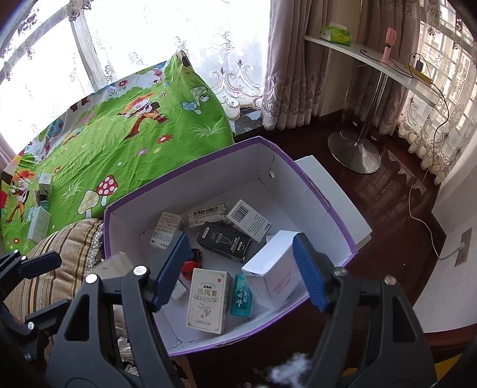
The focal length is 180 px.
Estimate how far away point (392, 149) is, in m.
1.119
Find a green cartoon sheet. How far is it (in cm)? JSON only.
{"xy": [119, 134], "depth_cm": 37.6}
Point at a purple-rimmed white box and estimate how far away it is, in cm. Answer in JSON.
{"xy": [325, 206], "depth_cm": 22.8}
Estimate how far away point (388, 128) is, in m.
1.034
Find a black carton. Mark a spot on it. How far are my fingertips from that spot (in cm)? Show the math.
Where the fingertips would meet: pixel (243, 236), depth ≈ 12.9 cm
Black carton: pixel (224, 239), depth ≈ 28.2 cm
Ahead = object depth - fingertip depth = 28.2 - 12.9 = 15.3 cm
Right of the fingertips ≈ -2.9 cm
Down from the fingertips ≈ 4.9 cm
Total distance = √(ahead² + right² + down²) = √(15.3² + (-2.9)² + 4.9²) = 16.3 cm
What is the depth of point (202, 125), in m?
0.346
